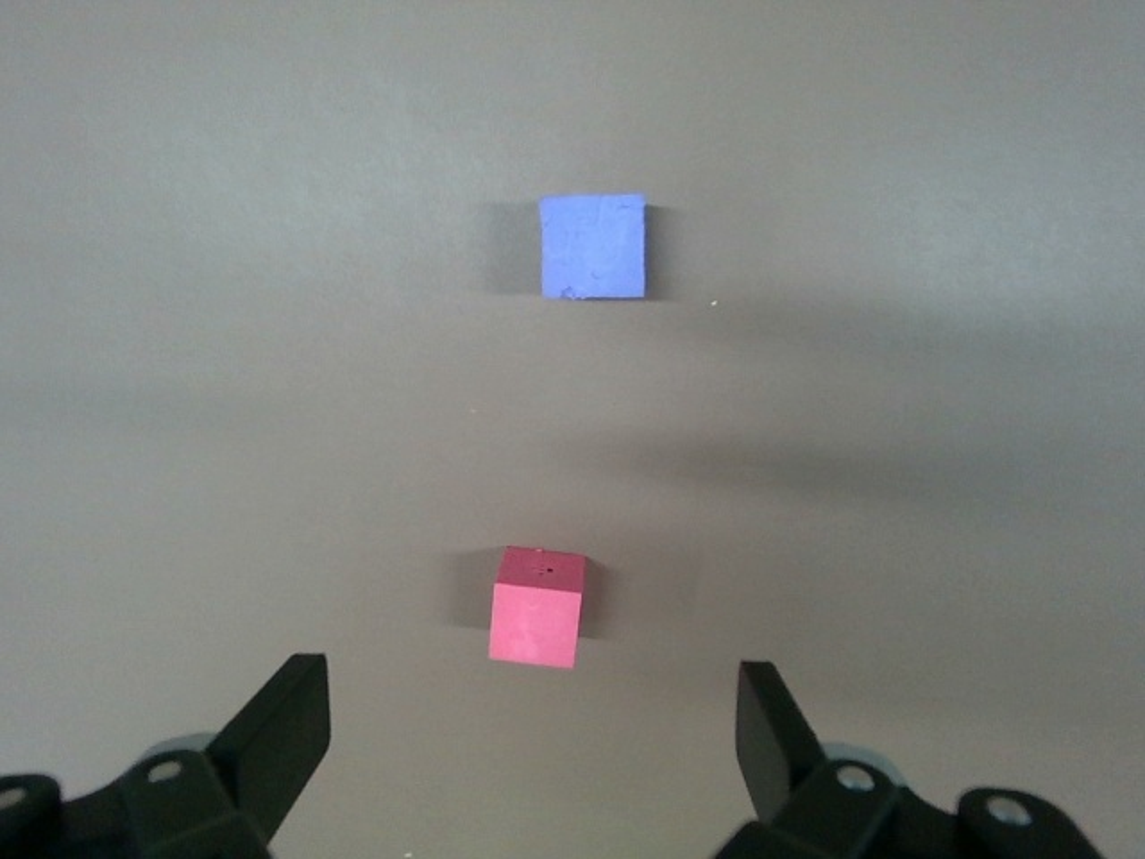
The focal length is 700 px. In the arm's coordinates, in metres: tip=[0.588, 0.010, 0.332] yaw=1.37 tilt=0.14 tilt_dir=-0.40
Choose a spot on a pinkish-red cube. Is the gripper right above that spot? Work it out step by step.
Pinkish-red cube: at (539, 609)
Going straight down, the gripper lands at: (575, 419)
Error right in the image ≈ -0.025 m
Error up in the image ≈ -0.121 m
Image right, in the arm's axes = (cos(yaw), sin(yaw)) = (cos(1.37), sin(1.37)) = (0.199, 0.980)
Image up, in the arm's axes = (-sin(yaw), cos(yaw)) = (-0.980, 0.199)
Move = error right * image right + error up * image up = -0.025 * (0.199, 0.980) + (-0.121) * (-0.980, 0.199) = (0.114, -0.049) m
Goal = tip + move = (0.588, 0.010) + (0.114, -0.049) = (0.702, -0.039) m
Length of the move = sqrt(0.114^2 + (-0.049)^2) = 0.124 m
Lined up (within 0.02 m)? 0.124 >= 0.02, so no
